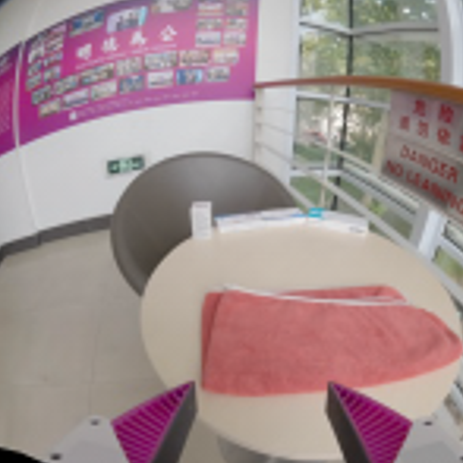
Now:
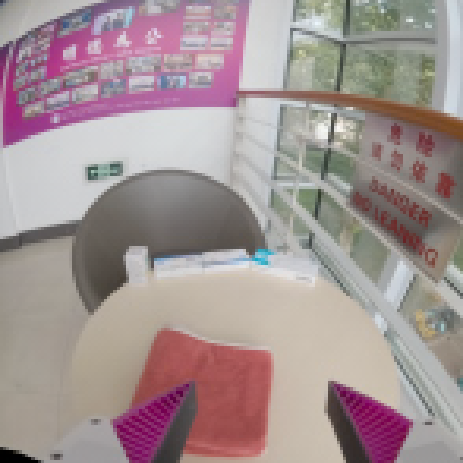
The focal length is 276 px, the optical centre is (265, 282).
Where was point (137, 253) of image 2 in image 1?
[202, 206]
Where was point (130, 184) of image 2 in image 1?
[163, 167]
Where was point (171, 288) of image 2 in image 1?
[236, 239]
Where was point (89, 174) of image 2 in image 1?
[111, 169]
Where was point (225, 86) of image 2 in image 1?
[242, 79]
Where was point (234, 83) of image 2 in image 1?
[250, 76]
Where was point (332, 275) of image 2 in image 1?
hidden
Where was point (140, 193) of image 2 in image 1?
[176, 174]
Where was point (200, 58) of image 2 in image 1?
[215, 53]
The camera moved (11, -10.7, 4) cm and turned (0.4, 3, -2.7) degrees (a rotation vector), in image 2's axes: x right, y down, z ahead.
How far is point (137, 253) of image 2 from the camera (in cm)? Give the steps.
Match in image 1: (202, 206)
Lens distortion: too large to triangulate
Depth ≈ 53.8 cm
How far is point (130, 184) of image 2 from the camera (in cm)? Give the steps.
Match in image 1: (163, 167)
Lens distortion: too large to triangulate
Depth ≈ 104.3 cm
